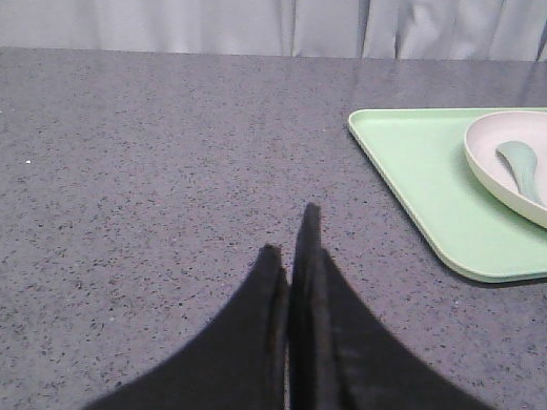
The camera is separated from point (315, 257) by 110 millimeters.
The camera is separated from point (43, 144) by 480 millimeters.
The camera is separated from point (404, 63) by 764 millimeters.
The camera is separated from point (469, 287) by 370 millimeters.
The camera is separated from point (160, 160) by 475 millimeters.
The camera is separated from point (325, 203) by 440 millimeters.
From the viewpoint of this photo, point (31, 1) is 633 millimeters away.
